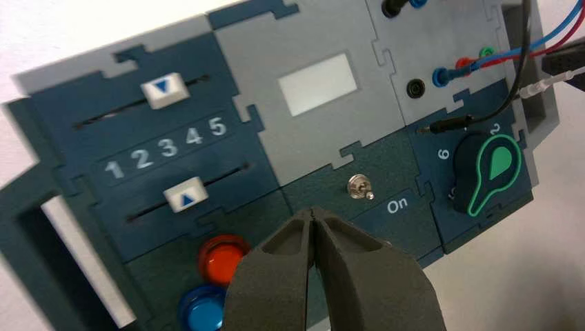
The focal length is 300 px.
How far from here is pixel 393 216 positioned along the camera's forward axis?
21.6cm

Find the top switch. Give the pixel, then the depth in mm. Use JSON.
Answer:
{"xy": [361, 187], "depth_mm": 204}

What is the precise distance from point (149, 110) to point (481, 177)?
21.9cm

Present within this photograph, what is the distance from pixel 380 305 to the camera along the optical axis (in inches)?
2.72

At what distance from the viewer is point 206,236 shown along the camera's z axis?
0.179 metres

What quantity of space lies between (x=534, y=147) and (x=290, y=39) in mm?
224

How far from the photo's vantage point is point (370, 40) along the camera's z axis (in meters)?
0.197

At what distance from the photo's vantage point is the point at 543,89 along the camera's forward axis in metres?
0.203

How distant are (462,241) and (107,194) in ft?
0.825

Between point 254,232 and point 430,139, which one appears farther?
point 430,139

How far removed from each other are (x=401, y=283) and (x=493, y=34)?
0.236m

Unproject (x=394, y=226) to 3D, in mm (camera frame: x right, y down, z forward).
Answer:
(75, 43, 217)

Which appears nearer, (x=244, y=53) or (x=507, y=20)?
(x=244, y=53)

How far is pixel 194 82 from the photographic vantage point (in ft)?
0.554

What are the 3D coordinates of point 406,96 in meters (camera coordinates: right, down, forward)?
(0.081, -0.050, 0.209)

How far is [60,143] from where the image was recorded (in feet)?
0.503

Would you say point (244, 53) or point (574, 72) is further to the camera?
point (574, 72)

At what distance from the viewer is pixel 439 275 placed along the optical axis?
336mm
